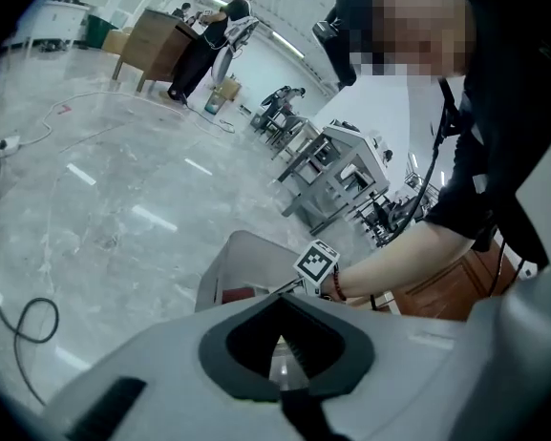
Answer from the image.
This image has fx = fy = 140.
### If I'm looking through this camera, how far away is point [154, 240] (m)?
0.39 metres.

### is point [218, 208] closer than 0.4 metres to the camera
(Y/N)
N.

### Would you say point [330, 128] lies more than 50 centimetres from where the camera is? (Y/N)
Y.

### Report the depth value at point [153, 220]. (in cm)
42 centimetres.

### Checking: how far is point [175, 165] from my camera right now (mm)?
650 millimetres.

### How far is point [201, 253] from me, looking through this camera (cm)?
48 centimetres.

